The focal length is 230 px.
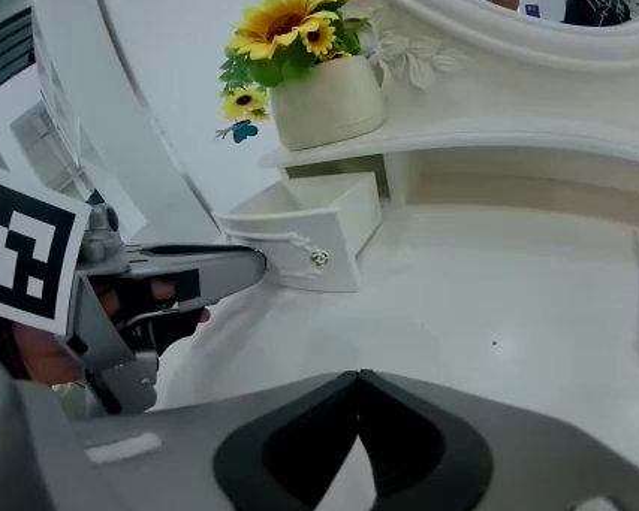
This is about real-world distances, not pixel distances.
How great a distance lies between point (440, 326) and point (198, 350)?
224 mm

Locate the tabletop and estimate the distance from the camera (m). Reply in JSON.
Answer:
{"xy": [524, 313], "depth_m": 0.113}

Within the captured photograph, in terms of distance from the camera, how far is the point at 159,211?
34.68 inches

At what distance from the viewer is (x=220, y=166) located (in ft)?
2.51

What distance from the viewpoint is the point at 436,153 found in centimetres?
26.7

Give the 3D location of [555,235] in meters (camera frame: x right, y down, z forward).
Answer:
(0.215, -0.020, 0.140)

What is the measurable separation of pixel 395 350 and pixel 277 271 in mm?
123

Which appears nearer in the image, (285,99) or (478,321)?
(478,321)

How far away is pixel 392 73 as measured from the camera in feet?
0.74

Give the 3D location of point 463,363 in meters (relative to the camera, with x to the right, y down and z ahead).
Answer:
(0.086, 0.068, 0.113)

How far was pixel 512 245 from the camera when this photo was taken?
0.15 meters

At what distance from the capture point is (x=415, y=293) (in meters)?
0.16

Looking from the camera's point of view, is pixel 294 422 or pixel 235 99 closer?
pixel 294 422

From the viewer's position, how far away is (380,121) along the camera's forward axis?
215 mm

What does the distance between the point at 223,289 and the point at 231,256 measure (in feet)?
0.08

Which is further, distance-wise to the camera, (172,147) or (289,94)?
(172,147)

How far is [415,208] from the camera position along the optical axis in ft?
0.80

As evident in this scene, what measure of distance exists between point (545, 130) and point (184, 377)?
0.38 meters
